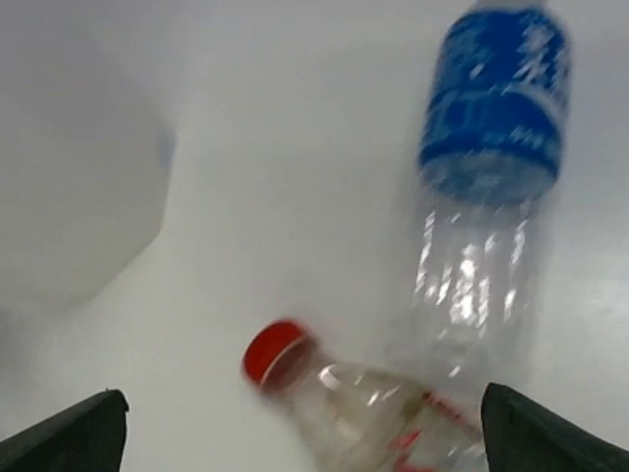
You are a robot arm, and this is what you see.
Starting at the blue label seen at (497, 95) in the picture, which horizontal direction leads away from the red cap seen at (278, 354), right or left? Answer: right
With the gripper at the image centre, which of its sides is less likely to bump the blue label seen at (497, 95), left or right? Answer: left
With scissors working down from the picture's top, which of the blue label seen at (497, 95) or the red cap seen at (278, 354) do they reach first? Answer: the blue label
